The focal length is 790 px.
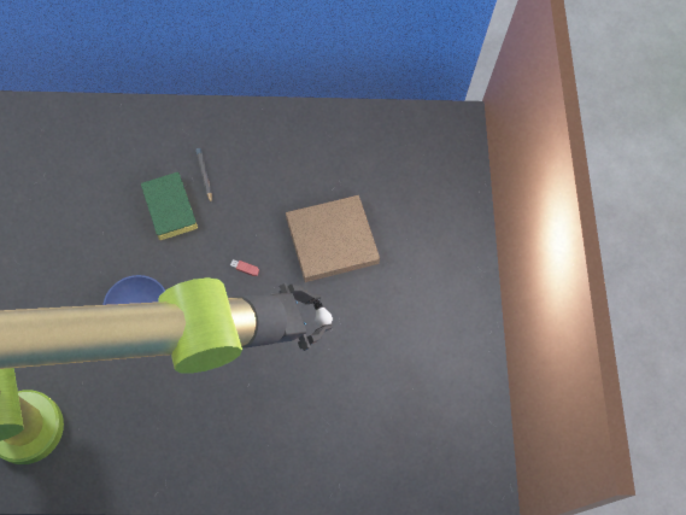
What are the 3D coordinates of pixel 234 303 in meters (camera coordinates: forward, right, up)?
(1.039, -0.143, -0.061)

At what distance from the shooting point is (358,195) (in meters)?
1.450

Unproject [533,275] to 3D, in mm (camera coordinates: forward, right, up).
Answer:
(1208, 291, -28)

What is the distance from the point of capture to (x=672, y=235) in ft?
7.283

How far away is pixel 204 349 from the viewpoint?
95.7 cm

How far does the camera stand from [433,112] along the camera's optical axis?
1559 millimetres

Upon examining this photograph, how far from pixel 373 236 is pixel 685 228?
119.9 cm

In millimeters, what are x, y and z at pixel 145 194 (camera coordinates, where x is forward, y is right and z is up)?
(1430, -361, 114)

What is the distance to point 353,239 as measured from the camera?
55.68 inches

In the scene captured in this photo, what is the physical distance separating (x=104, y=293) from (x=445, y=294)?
0.603 meters

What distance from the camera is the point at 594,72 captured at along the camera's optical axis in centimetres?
243.1

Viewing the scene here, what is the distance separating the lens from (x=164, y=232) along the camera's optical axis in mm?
1402

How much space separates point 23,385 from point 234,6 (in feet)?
2.720

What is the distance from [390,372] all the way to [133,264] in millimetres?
494

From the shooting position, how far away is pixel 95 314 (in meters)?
0.931

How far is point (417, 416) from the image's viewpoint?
1.319 metres

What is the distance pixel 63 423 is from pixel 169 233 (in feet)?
1.214

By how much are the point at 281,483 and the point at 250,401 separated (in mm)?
143
